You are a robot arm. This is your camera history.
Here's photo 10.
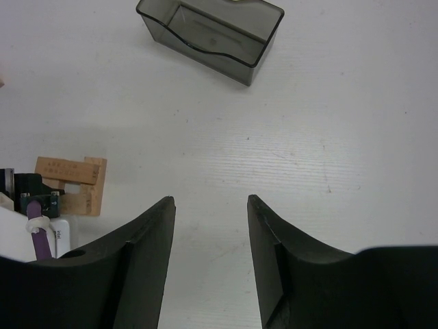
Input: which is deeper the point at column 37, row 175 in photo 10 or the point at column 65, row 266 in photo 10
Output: The point at column 37, row 175 in photo 10
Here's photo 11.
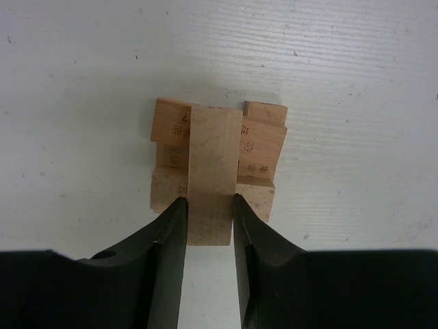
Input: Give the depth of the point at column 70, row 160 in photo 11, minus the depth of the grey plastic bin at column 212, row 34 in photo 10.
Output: -18.8 cm
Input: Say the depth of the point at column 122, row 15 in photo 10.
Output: Approx. 38.4 cm
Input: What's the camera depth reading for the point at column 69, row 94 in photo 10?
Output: Approx. 37.3 cm
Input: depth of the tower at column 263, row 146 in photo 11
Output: Approx. 15.5 cm
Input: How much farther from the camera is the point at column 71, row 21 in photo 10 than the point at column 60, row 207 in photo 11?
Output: 19.2 cm
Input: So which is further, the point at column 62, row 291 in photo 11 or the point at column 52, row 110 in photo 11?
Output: The point at column 52, row 110 in photo 11
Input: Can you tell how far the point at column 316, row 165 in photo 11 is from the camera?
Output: Approx. 19.0 cm
